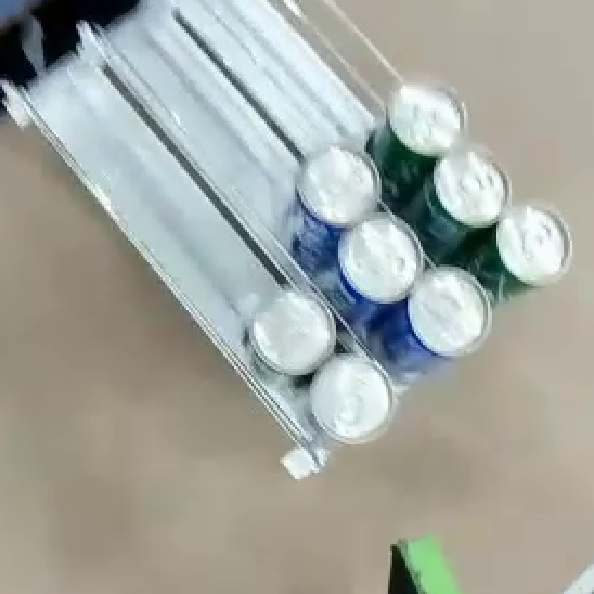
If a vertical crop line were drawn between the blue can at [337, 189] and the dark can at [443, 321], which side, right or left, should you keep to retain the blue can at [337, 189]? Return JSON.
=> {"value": "left"}
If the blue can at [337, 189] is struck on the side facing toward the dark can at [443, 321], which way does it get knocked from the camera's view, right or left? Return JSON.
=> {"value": "left"}
